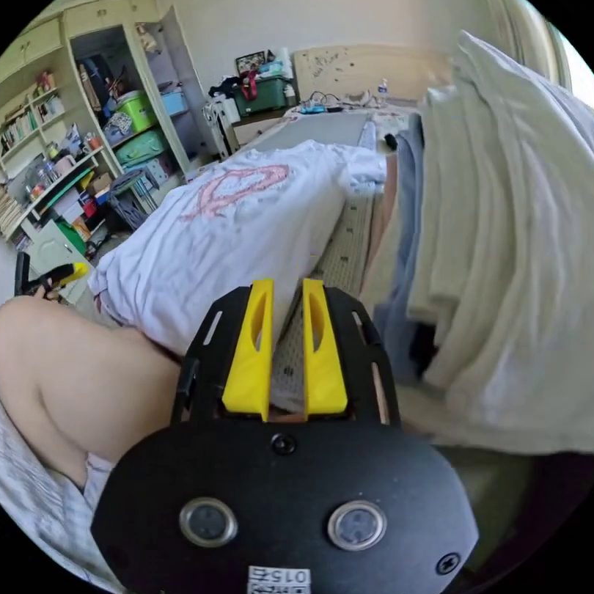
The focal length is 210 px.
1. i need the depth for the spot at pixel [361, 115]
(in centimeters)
It's roughly 157.6 cm from the lens.
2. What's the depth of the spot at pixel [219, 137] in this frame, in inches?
The camera is 107.9 in from the spot at pixel [219, 137].
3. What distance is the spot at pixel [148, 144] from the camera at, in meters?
The camera is 2.440 m from the spot at pixel [148, 144].
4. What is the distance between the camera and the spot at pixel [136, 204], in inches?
99.9 in, roughly.
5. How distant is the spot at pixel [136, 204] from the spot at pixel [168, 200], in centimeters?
Just about 275.8 cm.
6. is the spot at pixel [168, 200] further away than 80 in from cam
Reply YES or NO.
NO
